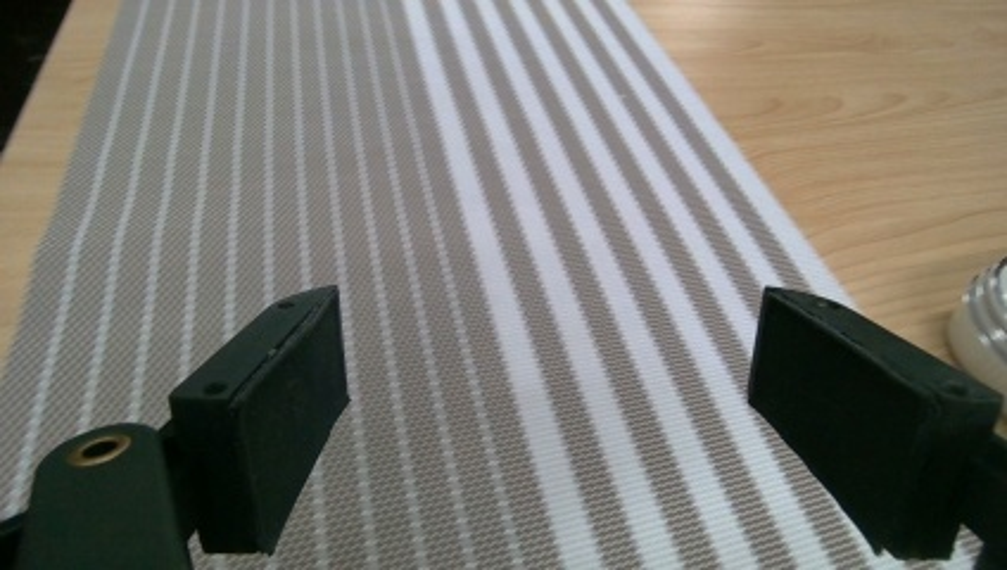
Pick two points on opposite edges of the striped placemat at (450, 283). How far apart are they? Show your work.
Real size ≈ 30.2 cm
Endpoints: (34, 283), (834, 283)
Apparent size = 834 - 34 = 800 px
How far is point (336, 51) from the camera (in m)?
0.27
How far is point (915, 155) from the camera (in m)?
0.28
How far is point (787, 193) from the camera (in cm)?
25.0
